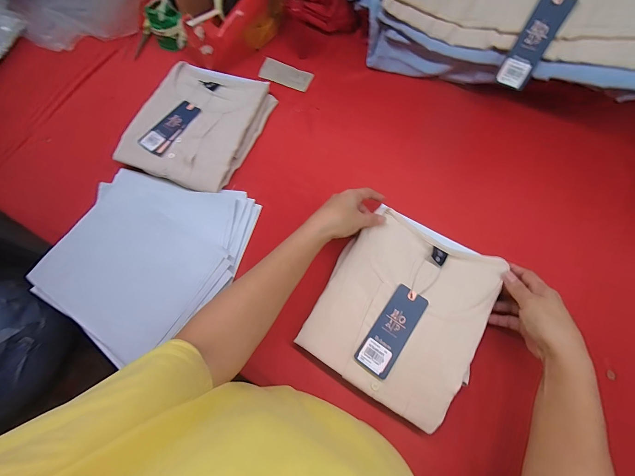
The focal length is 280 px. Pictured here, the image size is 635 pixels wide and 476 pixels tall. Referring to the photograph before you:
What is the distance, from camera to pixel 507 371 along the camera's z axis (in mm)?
378

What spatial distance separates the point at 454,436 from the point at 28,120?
0.946 metres

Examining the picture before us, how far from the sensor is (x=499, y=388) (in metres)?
0.376

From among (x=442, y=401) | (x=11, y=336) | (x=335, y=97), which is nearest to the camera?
(x=442, y=401)

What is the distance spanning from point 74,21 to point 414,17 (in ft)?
2.808

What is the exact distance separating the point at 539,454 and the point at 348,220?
32.0 centimetres

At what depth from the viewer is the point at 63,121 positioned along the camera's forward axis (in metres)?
0.589

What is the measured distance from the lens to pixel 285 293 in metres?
0.351

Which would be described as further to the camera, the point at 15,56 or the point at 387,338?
the point at 15,56

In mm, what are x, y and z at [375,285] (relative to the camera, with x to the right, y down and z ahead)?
(82, 68, 394)

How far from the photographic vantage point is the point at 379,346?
0.365 m

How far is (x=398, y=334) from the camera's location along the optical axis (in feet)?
1.207

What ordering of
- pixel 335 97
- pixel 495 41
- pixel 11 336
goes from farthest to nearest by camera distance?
1. pixel 11 336
2. pixel 335 97
3. pixel 495 41

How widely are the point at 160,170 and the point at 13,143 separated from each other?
1.057ft

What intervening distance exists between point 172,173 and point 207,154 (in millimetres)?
69

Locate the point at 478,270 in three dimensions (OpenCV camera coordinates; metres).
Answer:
(0.229, 0.046, 0.394)

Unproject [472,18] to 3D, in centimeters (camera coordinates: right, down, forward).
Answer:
(25.4, -36.0, 45.4)

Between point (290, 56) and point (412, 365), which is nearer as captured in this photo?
point (412, 365)

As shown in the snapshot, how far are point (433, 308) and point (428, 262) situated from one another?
0.065 m

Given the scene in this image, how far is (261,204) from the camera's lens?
1.604ft

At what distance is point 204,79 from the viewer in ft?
1.810

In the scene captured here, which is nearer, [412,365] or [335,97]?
[412,365]

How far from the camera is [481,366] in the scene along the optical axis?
38.6cm
